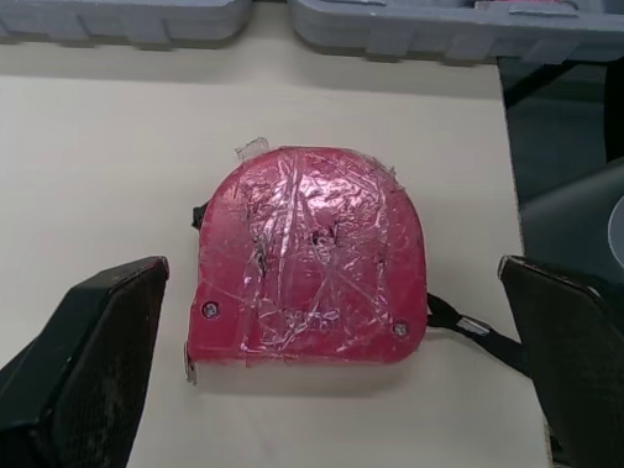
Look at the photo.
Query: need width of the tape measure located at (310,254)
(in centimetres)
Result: approximately 5.6 cm
